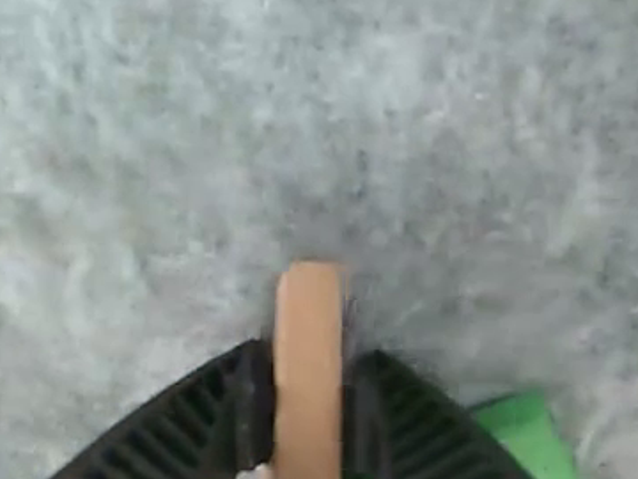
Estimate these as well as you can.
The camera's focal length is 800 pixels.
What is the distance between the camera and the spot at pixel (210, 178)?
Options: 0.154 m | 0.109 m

0.109 m

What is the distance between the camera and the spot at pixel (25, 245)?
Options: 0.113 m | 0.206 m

0.113 m

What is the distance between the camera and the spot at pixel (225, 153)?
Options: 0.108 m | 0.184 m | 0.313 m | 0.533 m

0.108 m

